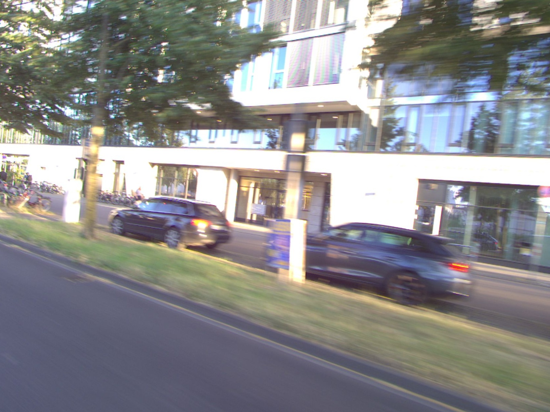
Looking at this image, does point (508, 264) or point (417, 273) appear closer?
point (417, 273)

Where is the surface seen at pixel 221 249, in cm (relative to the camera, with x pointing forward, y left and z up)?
(1109, 176, -139)

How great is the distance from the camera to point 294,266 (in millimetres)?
6154

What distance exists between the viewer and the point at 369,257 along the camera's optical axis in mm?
6850

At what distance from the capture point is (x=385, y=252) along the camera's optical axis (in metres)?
6.72

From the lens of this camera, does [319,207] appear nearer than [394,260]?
No

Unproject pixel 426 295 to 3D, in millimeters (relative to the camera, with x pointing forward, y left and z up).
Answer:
(6422, -2892, -1642)

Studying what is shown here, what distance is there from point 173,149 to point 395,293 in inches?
899

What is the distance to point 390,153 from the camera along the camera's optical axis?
17.9 meters

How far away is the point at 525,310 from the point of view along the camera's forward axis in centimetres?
755

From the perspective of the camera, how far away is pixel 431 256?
636 cm

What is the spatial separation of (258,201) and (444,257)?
69.8ft

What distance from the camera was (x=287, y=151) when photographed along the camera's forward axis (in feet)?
21.7

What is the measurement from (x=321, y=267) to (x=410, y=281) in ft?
5.93

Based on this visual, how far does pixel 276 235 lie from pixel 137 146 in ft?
84.9

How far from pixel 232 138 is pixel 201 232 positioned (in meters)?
15.4

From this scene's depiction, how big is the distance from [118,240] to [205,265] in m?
3.70

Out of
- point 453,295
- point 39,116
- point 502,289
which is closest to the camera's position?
point 453,295

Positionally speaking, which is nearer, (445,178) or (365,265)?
(365,265)

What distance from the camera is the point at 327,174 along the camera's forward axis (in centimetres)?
2007

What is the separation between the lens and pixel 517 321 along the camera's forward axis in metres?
6.42

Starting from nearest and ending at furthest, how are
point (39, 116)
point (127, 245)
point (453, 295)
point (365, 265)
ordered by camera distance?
1. point (453, 295)
2. point (365, 265)
3. point (127, 245)
4. point (39, 116)

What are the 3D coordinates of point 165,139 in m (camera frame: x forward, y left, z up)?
(29.40, 9.46, 5.55)
